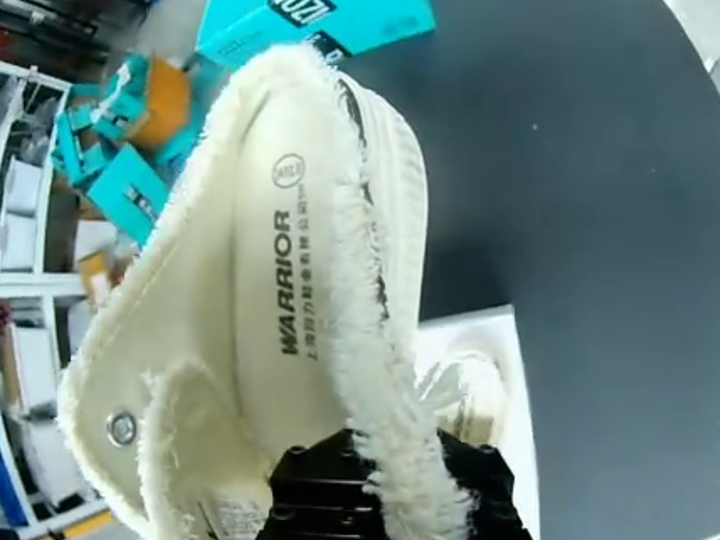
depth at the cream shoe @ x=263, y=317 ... 5.2 inches
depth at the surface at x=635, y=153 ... 11.6 inches
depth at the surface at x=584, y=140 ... 12.7 inches
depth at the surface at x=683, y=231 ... 10.6 inches
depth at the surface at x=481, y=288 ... 14.4 inches
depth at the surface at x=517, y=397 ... 13.3 inches
